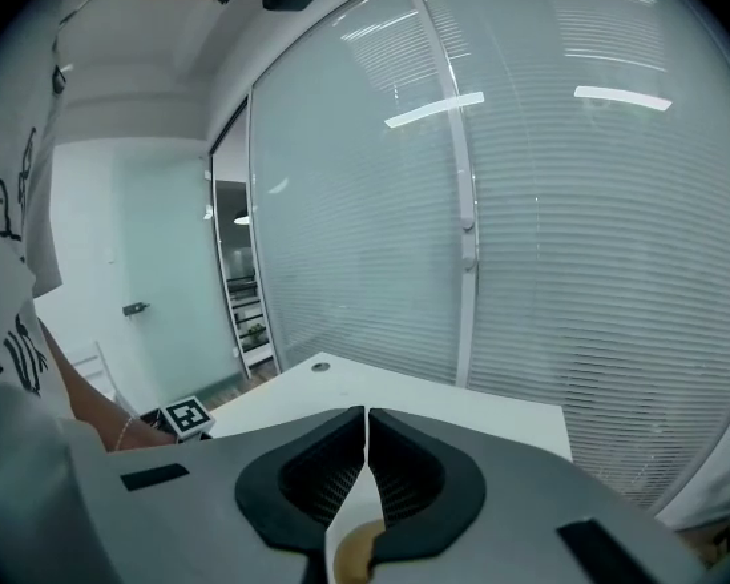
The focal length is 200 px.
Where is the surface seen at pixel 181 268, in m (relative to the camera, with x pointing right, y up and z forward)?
(-1.614, 0.235, 1.415)

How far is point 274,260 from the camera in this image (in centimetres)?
102.2

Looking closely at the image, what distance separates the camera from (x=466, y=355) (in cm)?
51.5

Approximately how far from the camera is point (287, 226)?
2.950 ft

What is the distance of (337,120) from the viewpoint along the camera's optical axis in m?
0.630

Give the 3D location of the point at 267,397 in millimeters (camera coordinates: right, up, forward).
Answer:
(-289, -308, 517)

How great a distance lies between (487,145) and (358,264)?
52.6cm

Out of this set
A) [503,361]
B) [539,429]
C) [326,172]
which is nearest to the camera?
[539,429]

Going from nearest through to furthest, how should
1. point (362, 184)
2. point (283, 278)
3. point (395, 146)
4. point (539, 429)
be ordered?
point (539, 429) < point (395, 146) < point (362, 184) < point (283, 278)

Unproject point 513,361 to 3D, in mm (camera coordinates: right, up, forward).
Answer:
(406, -183, 453)

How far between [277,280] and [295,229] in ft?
1.055

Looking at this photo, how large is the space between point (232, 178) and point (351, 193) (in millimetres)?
1885

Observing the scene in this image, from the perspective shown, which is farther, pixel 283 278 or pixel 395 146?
pixel 283 278

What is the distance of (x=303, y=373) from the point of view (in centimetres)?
64.2

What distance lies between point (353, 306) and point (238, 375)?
1.907 meters

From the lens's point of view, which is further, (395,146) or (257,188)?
(257,188)

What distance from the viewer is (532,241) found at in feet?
1.278

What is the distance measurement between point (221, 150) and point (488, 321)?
8.128 feet

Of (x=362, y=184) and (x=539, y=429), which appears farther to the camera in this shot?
(x=362, y=184)

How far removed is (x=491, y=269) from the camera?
0.460m

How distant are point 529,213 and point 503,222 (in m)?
0.068

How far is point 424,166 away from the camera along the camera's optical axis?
0.507 meters

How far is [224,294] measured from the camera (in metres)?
1.746
